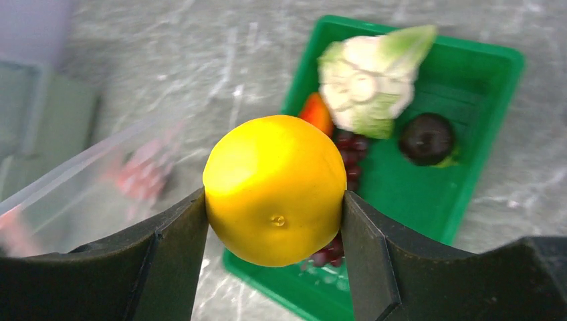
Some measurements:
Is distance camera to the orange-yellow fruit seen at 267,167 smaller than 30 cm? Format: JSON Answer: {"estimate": true}
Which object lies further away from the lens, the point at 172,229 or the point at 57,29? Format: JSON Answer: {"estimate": "point at 57,29"}
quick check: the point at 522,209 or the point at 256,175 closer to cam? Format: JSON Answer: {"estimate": "point at 256,175"}
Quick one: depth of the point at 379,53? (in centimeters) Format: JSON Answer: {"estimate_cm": 33.1}
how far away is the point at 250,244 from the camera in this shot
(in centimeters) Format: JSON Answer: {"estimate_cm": 13.4}
